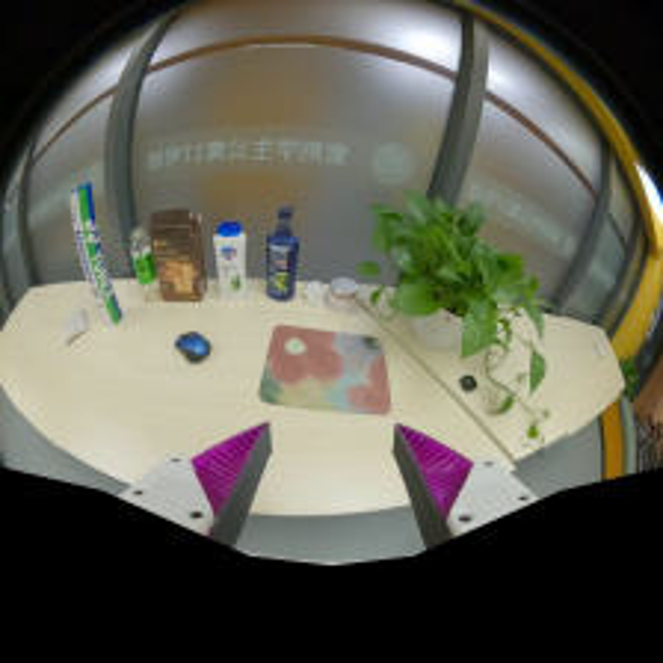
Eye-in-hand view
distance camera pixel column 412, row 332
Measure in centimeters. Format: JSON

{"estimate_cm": 66.4}

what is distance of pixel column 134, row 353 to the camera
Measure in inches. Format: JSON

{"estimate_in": 18.2}

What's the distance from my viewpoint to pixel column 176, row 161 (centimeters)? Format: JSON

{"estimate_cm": 50.8}

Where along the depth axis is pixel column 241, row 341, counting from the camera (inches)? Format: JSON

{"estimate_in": 21.6}

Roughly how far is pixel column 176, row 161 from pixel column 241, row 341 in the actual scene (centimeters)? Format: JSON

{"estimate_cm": 56.3}

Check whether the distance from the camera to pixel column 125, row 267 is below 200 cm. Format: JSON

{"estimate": true}

